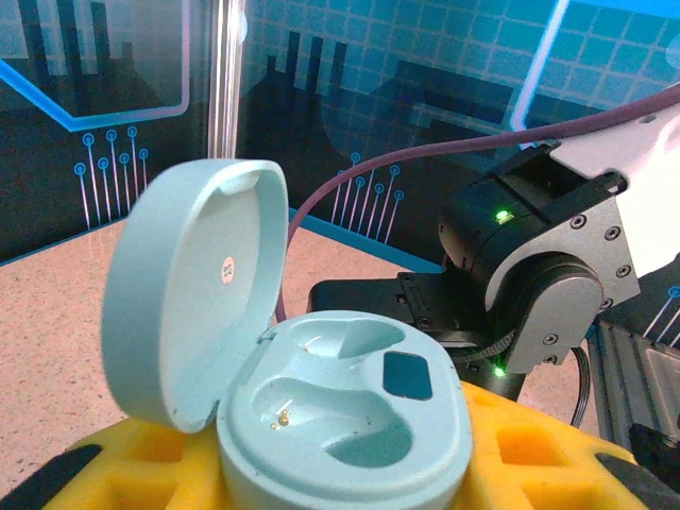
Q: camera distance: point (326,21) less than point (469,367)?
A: No.
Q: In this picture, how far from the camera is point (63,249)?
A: 55.3 cm.
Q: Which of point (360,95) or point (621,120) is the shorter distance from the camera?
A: Point (621,120).
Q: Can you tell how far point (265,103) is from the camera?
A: 74.7 cm.
